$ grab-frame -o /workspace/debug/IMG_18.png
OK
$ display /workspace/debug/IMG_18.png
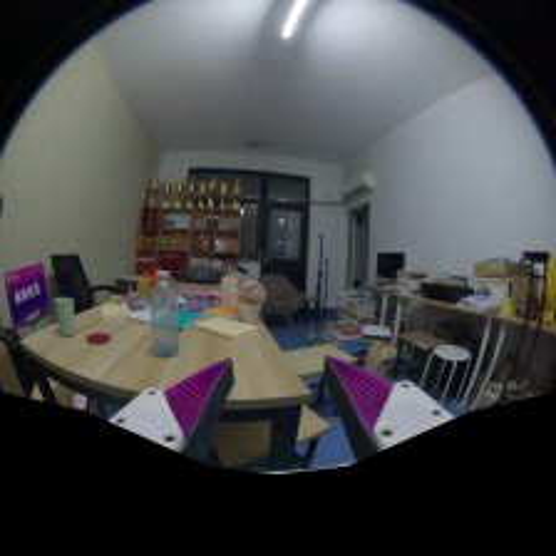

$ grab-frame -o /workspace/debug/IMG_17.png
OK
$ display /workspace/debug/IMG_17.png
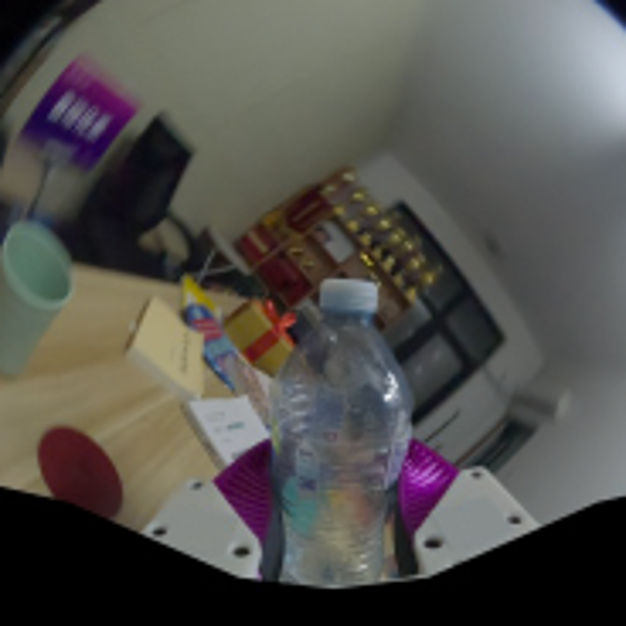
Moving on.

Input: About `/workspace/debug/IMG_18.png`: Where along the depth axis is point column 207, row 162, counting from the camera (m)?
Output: 3.54
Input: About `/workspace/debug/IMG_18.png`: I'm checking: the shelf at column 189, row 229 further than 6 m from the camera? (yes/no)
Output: no
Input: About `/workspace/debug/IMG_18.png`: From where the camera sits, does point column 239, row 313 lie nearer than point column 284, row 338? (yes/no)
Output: yes
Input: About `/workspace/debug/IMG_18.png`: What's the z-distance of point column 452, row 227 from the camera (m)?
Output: 1.61
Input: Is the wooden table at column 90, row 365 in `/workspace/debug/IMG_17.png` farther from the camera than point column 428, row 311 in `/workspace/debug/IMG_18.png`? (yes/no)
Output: no
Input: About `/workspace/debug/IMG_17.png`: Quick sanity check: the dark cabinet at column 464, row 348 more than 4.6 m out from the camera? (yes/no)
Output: no
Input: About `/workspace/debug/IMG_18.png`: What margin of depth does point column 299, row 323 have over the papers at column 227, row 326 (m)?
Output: 2.87
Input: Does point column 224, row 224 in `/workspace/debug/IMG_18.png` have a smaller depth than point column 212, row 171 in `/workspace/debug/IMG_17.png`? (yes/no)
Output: no
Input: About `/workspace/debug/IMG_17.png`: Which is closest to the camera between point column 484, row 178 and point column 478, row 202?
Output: point column 484, row 178
